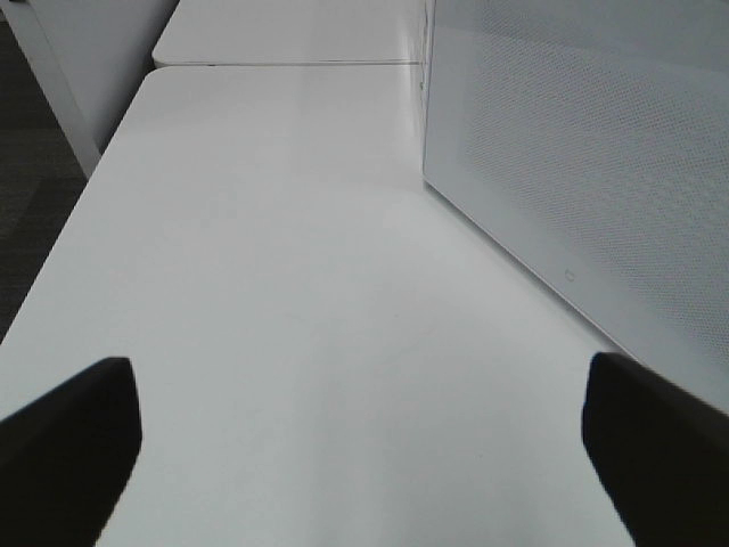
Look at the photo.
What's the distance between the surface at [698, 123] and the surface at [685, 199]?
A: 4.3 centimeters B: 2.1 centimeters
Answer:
A
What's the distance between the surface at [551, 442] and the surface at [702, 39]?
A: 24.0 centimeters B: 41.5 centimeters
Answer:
A
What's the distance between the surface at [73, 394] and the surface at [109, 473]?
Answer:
2.0 centimeters.
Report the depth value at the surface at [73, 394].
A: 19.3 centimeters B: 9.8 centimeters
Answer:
B
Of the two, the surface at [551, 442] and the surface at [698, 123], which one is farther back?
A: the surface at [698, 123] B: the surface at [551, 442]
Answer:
B
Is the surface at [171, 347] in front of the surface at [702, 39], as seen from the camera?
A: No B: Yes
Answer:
A
